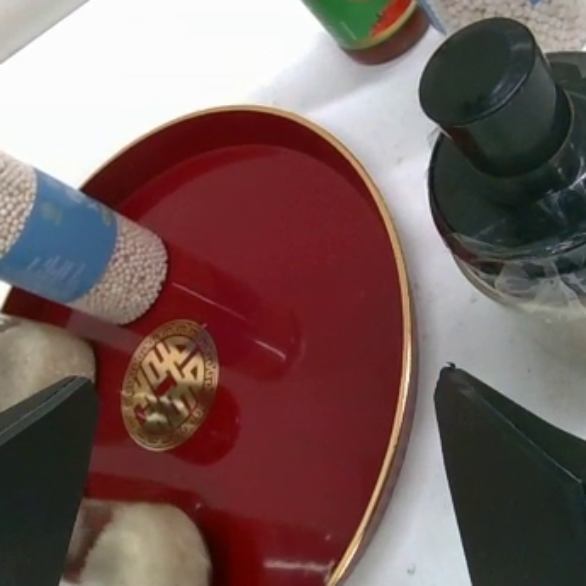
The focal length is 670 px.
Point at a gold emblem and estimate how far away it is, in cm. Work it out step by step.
Location: (172, 376)
Endpoints: (148, 449), (191, 321)
Size in the image = √((191 - 148)² + (449 - 321)²) = 135 px
Physical size ≈ 7.0 cm
Distance = focal length × physical size / size in the image = 670 × 7.0 / 135 = 34.7 cm
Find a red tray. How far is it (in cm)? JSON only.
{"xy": [289, 405], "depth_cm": 30.1}
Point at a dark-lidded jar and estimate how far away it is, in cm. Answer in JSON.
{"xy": [573, 206], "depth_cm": 14.3}
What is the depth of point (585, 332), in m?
0.182
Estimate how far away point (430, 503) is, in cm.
25.2
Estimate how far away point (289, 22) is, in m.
0.398
